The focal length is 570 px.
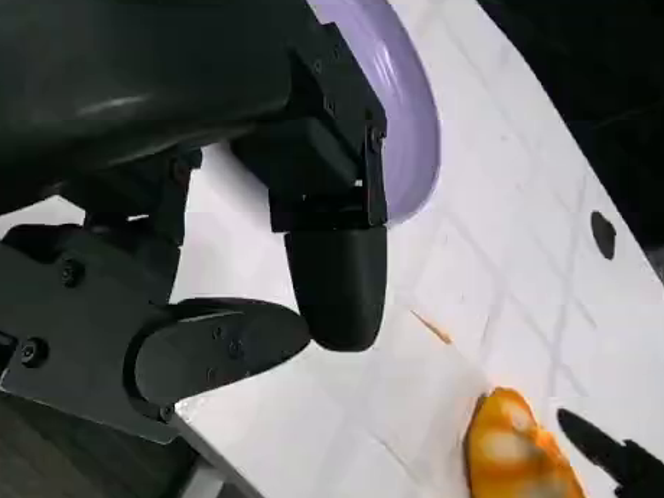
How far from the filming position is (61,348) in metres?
0.077

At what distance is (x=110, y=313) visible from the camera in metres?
0.085

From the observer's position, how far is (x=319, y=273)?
134 mm

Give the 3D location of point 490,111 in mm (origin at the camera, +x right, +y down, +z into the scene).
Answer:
(144, -126, 532)

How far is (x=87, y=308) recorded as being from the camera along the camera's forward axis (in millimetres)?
82

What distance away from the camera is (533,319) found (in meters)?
0.483

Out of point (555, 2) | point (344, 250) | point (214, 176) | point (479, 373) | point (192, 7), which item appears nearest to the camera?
point (192, 7)

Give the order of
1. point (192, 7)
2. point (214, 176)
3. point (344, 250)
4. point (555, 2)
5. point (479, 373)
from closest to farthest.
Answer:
point (192, 7), point (344, 250), point (214, 176), point (479, 373), point (555, 2)

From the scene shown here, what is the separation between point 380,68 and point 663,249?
88.7 centimetres

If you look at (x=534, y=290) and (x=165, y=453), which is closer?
(x=534, y=290)

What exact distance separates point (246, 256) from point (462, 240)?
0.681 feet

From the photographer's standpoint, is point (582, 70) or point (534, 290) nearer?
point (534, 290)

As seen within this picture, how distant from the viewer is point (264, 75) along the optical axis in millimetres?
76

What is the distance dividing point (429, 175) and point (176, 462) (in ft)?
2.587

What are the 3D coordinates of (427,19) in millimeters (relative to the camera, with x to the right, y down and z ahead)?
(81, -196, 492)

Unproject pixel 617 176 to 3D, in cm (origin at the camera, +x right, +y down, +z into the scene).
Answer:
(48.9, -12.4, 100.3)

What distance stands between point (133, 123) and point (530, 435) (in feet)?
1.191

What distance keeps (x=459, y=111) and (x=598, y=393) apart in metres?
0.287

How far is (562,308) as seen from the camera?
1.726ft

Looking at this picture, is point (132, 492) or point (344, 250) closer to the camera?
point (344, 250)

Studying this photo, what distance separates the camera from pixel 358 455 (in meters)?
0.307

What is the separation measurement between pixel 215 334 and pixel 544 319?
0.446 m

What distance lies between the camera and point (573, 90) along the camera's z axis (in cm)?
92.9
